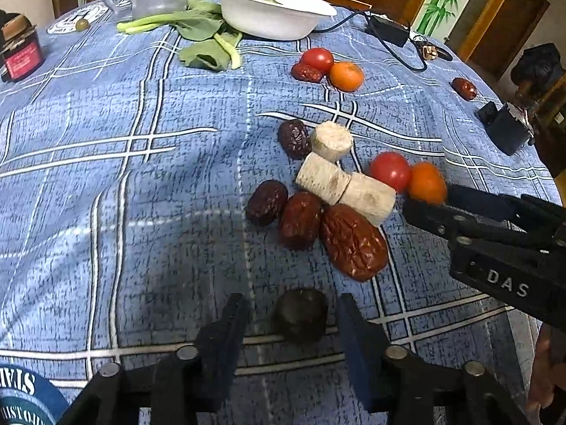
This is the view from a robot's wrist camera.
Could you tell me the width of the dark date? 1.0 inches
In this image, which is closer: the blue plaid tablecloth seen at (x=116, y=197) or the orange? the blue plaid tablecloth
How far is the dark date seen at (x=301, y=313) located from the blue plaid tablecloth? 4.4 inches
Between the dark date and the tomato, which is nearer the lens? the dark date
